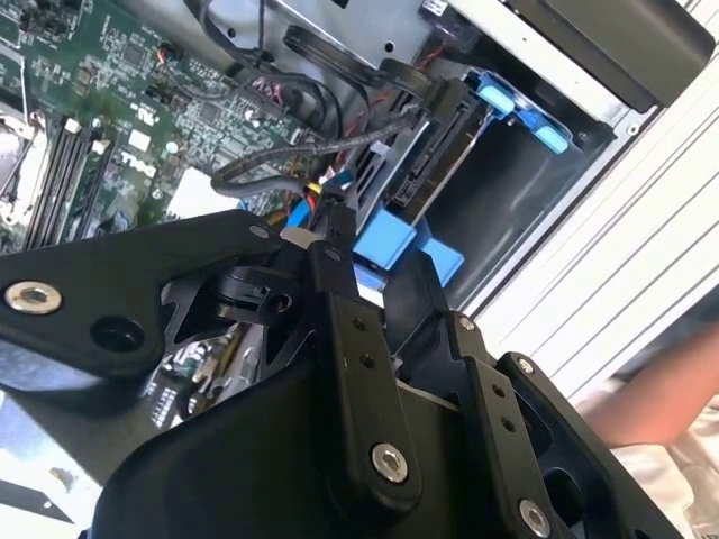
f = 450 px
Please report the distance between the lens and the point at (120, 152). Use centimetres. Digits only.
32.9
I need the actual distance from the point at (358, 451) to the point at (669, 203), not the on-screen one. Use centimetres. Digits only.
42.8
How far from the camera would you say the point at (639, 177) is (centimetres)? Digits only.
37.3
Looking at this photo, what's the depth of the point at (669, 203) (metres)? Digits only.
0.384
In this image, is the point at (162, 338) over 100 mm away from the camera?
no
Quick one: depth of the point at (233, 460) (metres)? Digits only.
0.061
